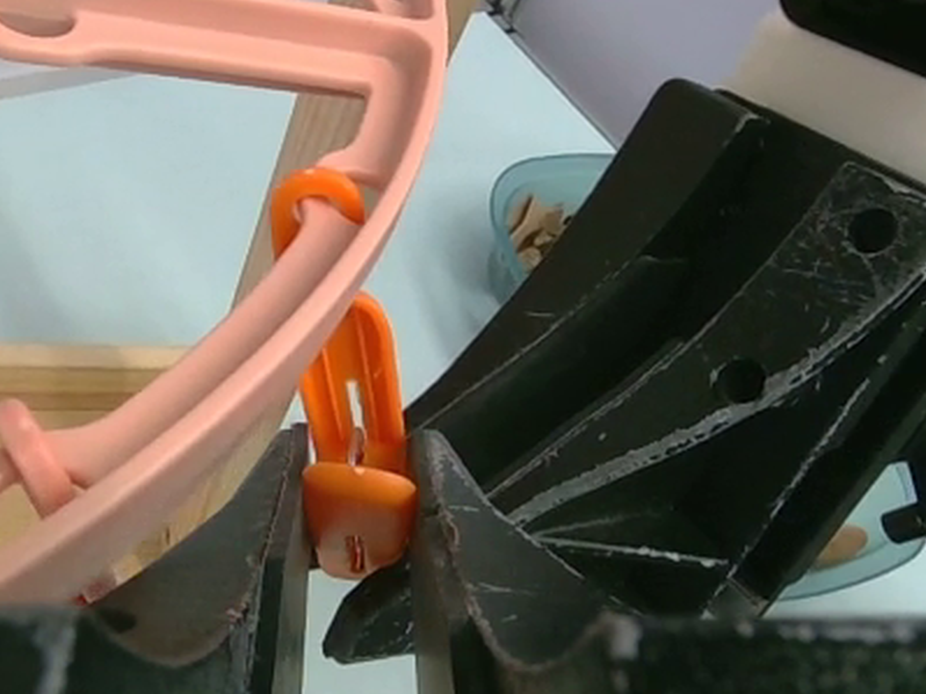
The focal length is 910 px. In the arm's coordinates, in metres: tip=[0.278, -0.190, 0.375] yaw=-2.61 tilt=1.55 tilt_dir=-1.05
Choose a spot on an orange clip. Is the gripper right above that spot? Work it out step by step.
Orange clip: at (356, 486)
Going straight down, the gripper lands at: (360, 451)
Gap right in the image ≈ -0.003 m
Gap up in the image ≈ -0.012 m
Image right, in the arm's axes = (cos(yaw), sin(yaw)) = (cos(-2.61), sin(-2.61)) = (-0.862, -0.507)
Image up, in the arm's axes = (-sin(yaw), cos(yaw)) = (0.507, -0.862)
Move = gap right * image right + gap up * image up = -0.003 * (-0.862, -0.507) + (-0.012) * (0.507, -0.862) = (-0.003, 0.012) m
New position = tip + move = (0.278, -0.190) + (-0.003, 0.012) = (0.275, -0.178) m
Distance to move = sqrt((-0.003)^2 + 0.012^2) = 0.012 m
Lined up (within 0.02 m)? 0.012 < 0.02, so yes
